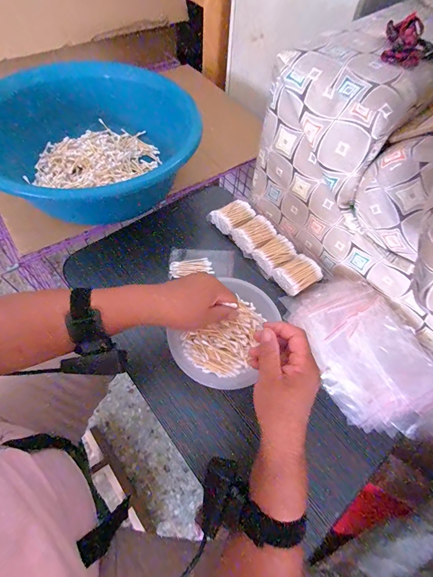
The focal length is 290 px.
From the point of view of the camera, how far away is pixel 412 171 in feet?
1.14

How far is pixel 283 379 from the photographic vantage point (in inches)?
11.82

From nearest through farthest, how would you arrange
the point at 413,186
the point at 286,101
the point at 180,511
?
the point at 413,186
the point at 286,101
the point at 180,511

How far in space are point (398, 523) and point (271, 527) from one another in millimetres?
385

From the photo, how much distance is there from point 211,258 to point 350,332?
0.28 metres

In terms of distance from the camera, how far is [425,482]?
1.712 ft

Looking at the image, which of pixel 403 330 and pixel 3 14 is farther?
pixel 3 14

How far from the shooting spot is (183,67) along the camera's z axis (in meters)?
0.96

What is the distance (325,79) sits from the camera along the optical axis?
0.36 metres

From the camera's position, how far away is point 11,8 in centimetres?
69.0

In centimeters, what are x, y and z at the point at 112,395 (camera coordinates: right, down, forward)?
(-32.7, 33.7, 90.7)

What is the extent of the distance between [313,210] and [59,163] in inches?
20.48

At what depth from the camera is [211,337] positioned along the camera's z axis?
43.3 centimetres

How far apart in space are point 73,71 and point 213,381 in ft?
2.15

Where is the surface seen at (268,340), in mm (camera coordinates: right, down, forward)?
(58, 58, 327)

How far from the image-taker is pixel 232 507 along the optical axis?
31.6 centimetres

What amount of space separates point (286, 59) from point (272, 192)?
0.20 m

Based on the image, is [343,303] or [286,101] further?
[343,303]

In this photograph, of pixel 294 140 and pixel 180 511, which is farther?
pixel 180 511

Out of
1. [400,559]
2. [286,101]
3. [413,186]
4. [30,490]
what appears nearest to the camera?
[30,490]

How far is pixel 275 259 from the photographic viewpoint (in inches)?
21.17

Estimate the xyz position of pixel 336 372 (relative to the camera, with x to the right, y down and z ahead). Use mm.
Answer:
(184, 130, 444)

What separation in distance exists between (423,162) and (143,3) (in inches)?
37.09
